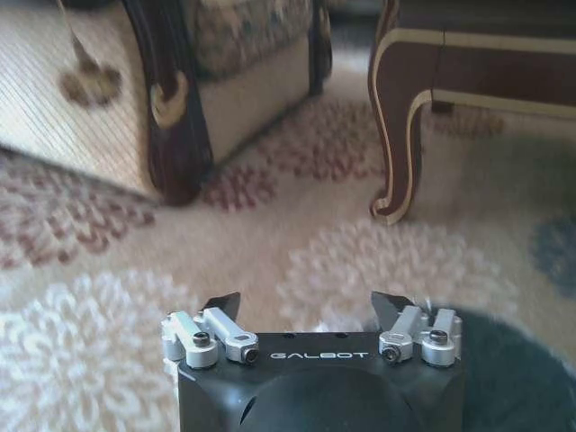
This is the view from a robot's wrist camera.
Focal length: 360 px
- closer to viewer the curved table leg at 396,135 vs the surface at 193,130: curved table leg at 396,135
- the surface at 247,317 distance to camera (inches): 25.7
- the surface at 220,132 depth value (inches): 37.6
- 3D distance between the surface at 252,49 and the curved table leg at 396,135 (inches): 17.5
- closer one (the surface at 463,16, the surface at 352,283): surface at 463,16
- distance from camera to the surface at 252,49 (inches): 34.9
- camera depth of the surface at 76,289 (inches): 27.6
